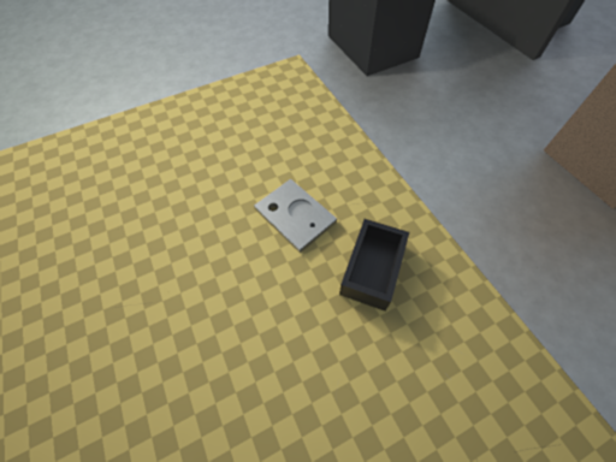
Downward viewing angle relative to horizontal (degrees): 60
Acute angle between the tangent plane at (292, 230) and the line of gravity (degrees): 89
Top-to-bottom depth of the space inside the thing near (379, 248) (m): 0.027
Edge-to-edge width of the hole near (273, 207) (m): 0.014
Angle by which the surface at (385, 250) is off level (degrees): 0
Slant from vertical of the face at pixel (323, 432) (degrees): 90
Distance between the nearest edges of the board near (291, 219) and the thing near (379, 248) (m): 0.034
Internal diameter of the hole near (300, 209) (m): 0.033
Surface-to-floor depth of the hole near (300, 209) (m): 0.004
